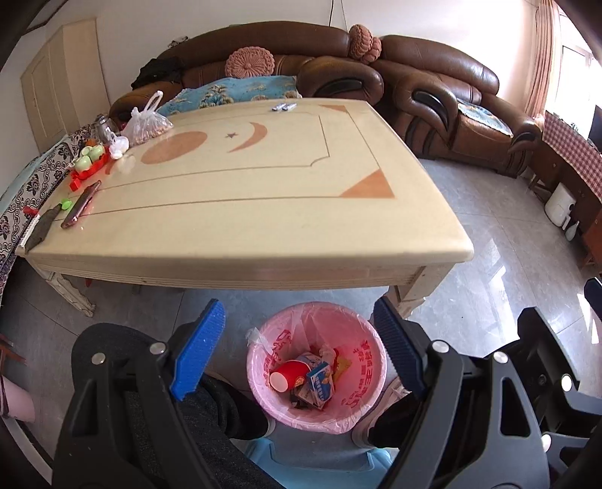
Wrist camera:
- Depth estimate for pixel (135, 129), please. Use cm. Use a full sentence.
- Measured from the camera, pixel (135, 129) is 58.2 centimetres away.
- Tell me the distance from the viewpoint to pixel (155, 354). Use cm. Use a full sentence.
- The distance between the lens and pixel (155, 354) is 6.5 centimetres.
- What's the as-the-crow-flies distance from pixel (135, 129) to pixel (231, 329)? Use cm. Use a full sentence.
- A string stretched from pixel (135, 129) to pixel (231, 329) would measure 76.9 centimetres.
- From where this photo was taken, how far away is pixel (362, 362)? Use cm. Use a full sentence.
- Looking through the camera, pixel (362, 362) is about 44.9 centimetres away.
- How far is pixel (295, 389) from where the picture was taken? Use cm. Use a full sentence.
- The camera sees pixel (295, 389) at a depth of 51.6 centimetres.
